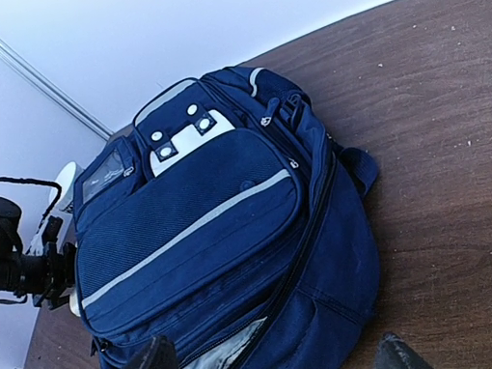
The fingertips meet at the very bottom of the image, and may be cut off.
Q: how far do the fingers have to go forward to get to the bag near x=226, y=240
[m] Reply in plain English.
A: Depth-wise, along the approach, the bag near x=226, y=240 lies in front of the fingers by 0.15 metres.
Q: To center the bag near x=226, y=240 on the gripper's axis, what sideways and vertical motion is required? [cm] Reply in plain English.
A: To center the bag near x=226, y=240 on the tool axis, the gripper moves 4 centimetres left and 6 centimetres down.
